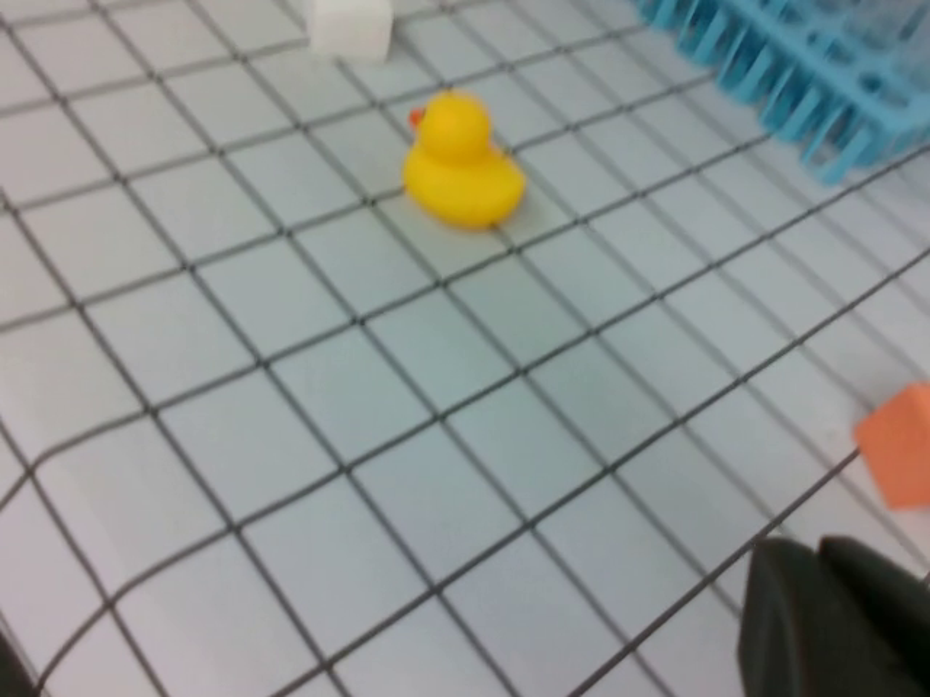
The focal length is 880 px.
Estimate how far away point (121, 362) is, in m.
0.279
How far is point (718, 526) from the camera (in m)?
0.302
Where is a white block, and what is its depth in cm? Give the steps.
Position in the image: (349, 25)
Opposite edges: (307, 31), (391, 31)
Size in the image = 391 - 307 = 84 px
True size ~ 3.7 cm
Distance = focal length * true size / size in the image = 880 * 3.7 / 84 = 38.8 cm
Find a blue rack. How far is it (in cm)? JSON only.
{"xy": [791, 74], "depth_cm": 42.9}
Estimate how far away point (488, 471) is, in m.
0.291
